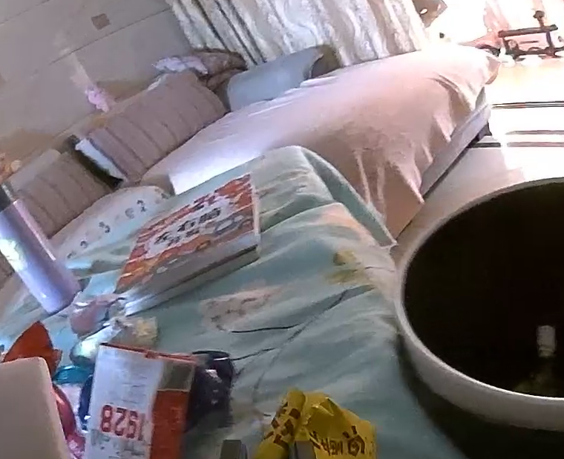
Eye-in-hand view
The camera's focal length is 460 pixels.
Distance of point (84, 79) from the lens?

About 7.7 ft from the camera.

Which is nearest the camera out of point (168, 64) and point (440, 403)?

Point (440, 403) is closest.

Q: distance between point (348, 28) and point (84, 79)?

Estimated: 4.7 ft.

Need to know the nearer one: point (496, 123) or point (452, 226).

It's point (452, 226).

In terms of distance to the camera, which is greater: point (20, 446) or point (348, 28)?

Point (348, 28) is the farther one.

